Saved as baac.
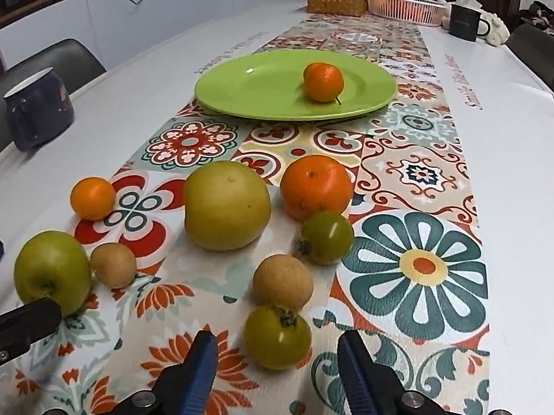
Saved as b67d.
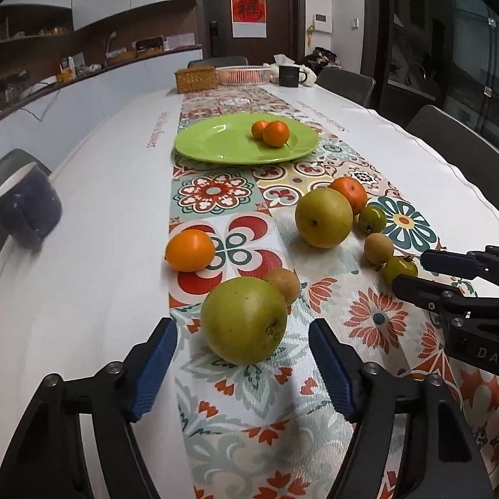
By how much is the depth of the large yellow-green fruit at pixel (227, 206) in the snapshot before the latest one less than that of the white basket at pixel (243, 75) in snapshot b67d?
58.6 centimeters
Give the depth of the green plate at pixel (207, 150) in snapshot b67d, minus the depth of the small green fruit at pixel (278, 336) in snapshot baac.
18.8 centimeters
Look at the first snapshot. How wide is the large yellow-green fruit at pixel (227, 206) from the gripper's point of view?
4.5 centimeters
